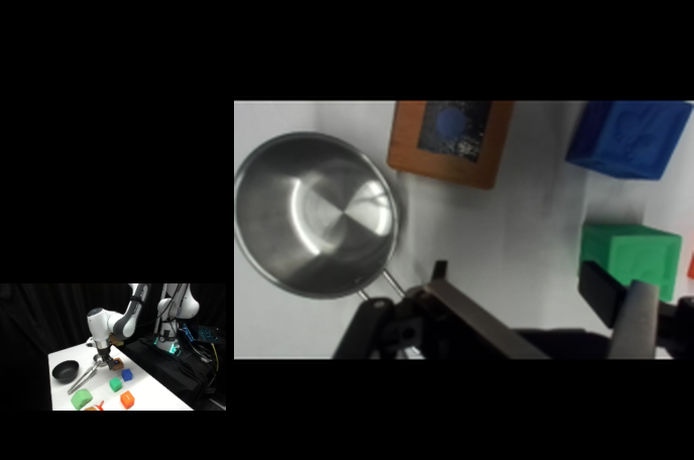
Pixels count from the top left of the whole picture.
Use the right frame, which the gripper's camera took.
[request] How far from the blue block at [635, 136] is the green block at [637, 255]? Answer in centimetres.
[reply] Around 9.3 centimeters.
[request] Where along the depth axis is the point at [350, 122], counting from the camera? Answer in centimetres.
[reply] Around 23.1 centimeters.
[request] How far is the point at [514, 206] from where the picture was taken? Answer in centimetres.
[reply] Around 24.1 centimeters.
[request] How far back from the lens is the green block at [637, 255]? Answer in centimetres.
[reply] Around 20.3 centimeters.
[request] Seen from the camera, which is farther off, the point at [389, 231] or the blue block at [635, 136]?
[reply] The point at [389, 231].
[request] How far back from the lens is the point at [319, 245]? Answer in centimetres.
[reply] Around 24.9 centimeters.
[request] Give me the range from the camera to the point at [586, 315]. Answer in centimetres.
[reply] Around 26.4 centimeters.
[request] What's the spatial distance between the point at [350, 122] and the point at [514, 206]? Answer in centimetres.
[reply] Around 17.3 centimeters.
